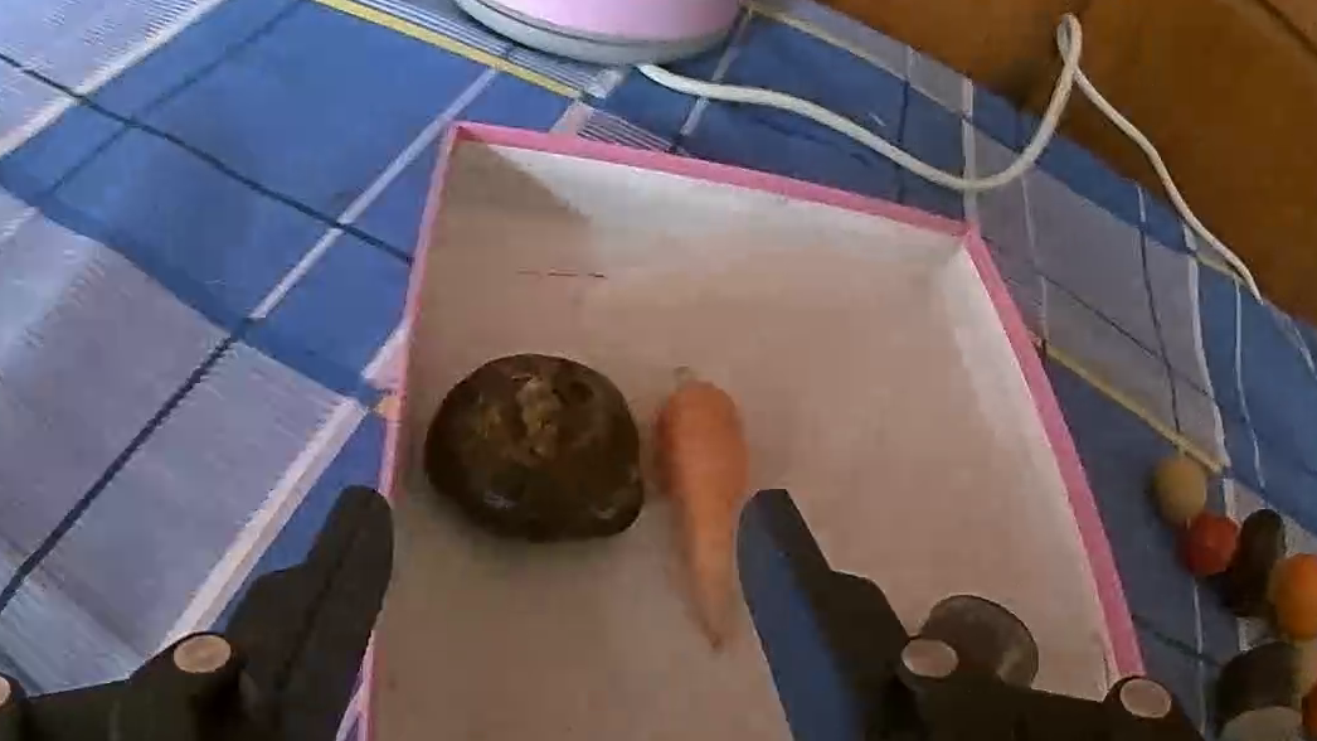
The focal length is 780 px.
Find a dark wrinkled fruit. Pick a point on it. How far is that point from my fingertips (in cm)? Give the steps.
Where the fingertips would meet: at (559, 499), depth ≈ 13.1 cm
Dark wrinkled fruit: at (536, 435), depth ≈ 16.3 cm
Forward = object depth - fingertip depth = 16.3 - 13.1 = 3.2 cm
Right of the fingertips ≈ -0.5 cm
Down from the fingertips ≈ -0.6 cm
Distance = √(forward² + right² + down²) = √(3.2² + (-0.5)² + (-0.6)²) = 3.3 cm
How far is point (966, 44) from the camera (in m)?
0.424
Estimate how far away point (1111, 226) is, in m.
0.358
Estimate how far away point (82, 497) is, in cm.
15.3
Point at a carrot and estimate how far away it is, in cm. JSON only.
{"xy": [696, 435], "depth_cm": 18.0}
